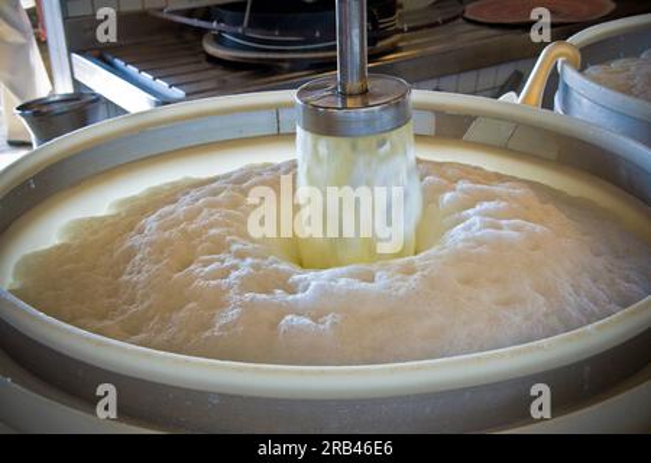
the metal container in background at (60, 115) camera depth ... 3.1 m
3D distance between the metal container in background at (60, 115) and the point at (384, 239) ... 1.6 m
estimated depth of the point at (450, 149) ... 1.9 m
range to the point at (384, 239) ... 1.7 m
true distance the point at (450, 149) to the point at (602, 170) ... 0.3 m
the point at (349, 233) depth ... 1.7 m
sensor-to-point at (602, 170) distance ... 1.8 m
